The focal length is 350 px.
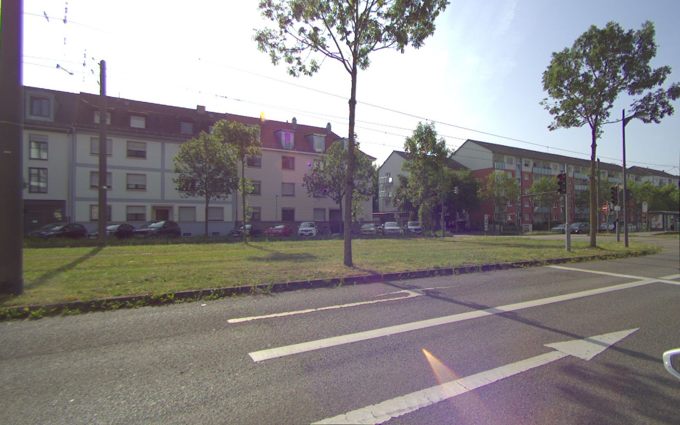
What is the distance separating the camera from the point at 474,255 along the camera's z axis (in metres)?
11.3

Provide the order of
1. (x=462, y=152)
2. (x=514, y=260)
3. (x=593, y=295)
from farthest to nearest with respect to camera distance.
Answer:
(x=462, y=152)
(x=514, y=260)
(x=593, y=295)

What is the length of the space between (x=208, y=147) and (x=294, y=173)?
1466cm

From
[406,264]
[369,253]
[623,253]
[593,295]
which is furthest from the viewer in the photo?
[623,253]

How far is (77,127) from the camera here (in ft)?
104

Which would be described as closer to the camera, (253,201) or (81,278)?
(81,278)

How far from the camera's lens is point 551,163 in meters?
77.0

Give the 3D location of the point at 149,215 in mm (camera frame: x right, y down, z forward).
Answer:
(-19240, 66, 34743)

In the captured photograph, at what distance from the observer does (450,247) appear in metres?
16.1

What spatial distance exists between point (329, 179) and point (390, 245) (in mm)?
22804

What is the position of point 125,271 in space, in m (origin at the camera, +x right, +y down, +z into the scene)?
(-5.08, 1.28, 8.17)

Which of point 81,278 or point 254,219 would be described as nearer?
point 81,278

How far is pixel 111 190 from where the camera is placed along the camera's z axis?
3320cm

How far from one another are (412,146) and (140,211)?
27225mm

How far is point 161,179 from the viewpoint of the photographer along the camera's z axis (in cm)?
3537

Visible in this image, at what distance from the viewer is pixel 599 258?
1278cm

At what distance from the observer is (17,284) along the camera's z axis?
18.5ft

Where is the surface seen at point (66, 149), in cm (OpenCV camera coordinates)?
(-2497, -565, 3154)

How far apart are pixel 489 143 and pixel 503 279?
69773 millimetres

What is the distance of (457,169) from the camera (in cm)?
5795

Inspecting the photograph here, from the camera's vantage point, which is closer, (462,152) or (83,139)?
(83,139)

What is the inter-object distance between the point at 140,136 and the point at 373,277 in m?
34.7

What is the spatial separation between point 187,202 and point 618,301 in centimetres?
3711
